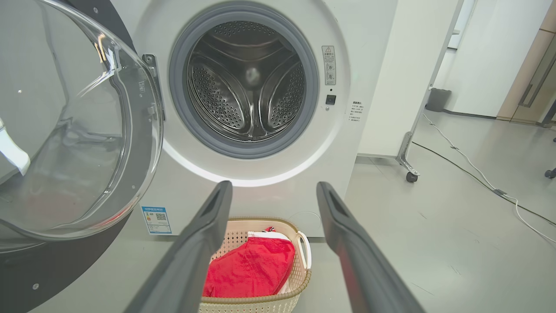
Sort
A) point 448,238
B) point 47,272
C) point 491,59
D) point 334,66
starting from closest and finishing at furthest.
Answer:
1. point 47,272
2. point 334,66
3. point 448,238
4. point 491,59

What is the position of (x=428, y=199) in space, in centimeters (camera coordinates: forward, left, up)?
(99.7, -71.3, -15.0)

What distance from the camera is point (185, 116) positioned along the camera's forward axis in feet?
1.582

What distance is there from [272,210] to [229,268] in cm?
18.6

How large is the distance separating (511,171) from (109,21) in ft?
7.107

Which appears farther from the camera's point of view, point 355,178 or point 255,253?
point 355,178

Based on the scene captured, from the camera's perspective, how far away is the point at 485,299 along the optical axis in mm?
568

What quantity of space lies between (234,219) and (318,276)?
0.285 m

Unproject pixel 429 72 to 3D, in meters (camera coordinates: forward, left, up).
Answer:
(0.976, -0.708, 0.452)

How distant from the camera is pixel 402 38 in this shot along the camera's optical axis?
2.964ft

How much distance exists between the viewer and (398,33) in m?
0.892

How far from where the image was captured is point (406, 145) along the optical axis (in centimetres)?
118.6

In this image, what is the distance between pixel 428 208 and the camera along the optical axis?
3.083 ft

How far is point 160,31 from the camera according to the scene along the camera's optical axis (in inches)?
15.89

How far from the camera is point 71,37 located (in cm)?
20.0

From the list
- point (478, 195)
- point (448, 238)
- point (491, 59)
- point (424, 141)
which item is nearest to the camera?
point (448, 238)

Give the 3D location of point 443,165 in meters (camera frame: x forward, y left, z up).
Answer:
(1.367, -1.074, 0.016)

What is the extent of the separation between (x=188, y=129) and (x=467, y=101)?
3689mm

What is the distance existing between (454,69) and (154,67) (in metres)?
3.488

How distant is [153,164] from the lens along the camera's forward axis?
0.325 metres

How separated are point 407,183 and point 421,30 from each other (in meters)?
0.718

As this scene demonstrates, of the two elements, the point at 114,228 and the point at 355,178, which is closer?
the point at 114,228

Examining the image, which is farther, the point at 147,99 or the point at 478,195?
the point at 478,195
